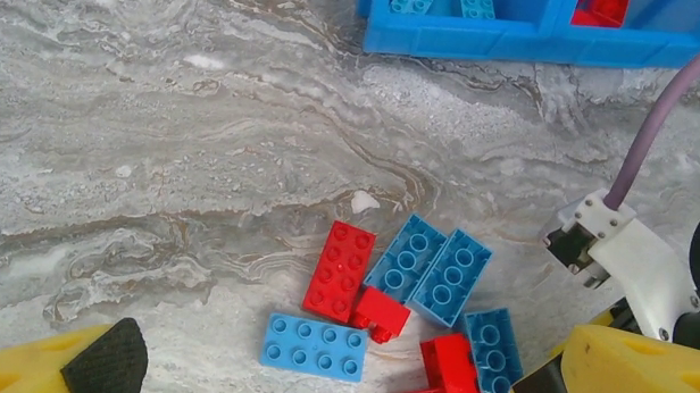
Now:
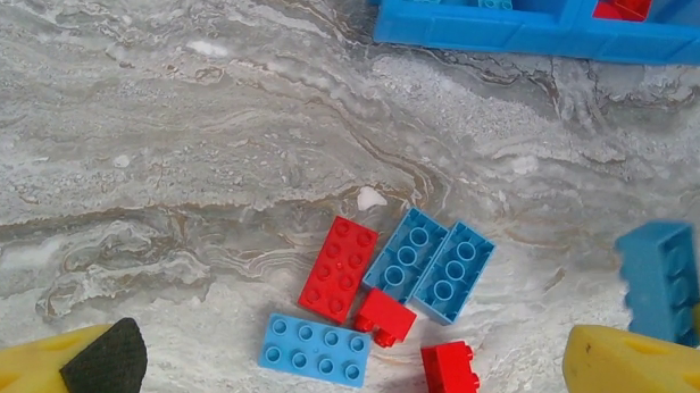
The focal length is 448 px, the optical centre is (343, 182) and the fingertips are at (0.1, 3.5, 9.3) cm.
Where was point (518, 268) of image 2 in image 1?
[507, 265]
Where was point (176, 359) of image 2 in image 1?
[180, 360]
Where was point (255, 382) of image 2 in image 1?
[257, 380]
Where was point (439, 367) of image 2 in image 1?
[437, 359]
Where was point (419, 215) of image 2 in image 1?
[420, 222]
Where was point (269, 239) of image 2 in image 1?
[267, 243]
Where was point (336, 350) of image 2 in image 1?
[335, 346]
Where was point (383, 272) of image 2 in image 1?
[383, 275]
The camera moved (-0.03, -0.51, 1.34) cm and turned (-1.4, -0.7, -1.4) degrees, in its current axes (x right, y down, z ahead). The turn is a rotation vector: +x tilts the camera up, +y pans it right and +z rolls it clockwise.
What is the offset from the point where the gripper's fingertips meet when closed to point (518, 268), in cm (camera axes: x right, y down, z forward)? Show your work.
Same point in image 1: (507, 265)
Lens distortion: small
Corrected for the turn = (507, 265) rotated by (1.4, 0.7, 1.4) degrees = (511, 258)
Parallax in y = 258 - 268 = -10 px
Pixels from centre = 258 - 182 = 76 px
Depth = (focal length · move down - pixels from centre · move ahead) / parallax = (448 · (-0.51) - 76 · 1.34) / (-10) = (-228.48 - 101.84) / (-10) = -330.32 / (-10) = 33.0 cm
Right of the camera = (x - centre x) · depth / focal length = (518 - 343) · 33.0 / 448 = 12.9 cm
Down from the camera = (y - centre y) · depth / focal length = (268 - 182) · 33.0 / 448 = 6.3 cm
From the fingertips = (right, down, depth) - fingertips = (12.9, 6.3, 33.0) - (0.1, 3.5, 9.3) = (12.8, 2.8, 23.7) cm
Between the fingers? no
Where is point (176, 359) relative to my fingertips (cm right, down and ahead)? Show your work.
Same point in image 1: (180, 360)
Lens distortion: small
Corrected for the turn = (180, 360) rotated by (1.4, 0.7, 1.4) degrees = (184, 343)
Parallax in y = 343 - 359 = -16 px
Pixels from centre = 343 - 182 = 161 px
Depth = (focal length · move down - pixels from centre · move ahead) / parallax = (448 · (-0.51) - 161 · 1.34) / (-16) = (-228.48 - 215.74) / (-16) = -444.22 / (-16) = 27.8 cm
Right of the camera = (x - centre x) · depth / focal length = (176 - 343) · 27.8 / 448 = -10.4 cm
Down from the camera = (y - centre y) · depth / focal length = (359 - 182) · 27.8 / 448 = 11.0 cm
From the fingertips = (right, down, depth) - fingertips = (-10.4, 11.0, 27.8) - (0.1, 3.5, 9.3) = (-10.5, 7.5, 18.5) cm
Between the fingers? no
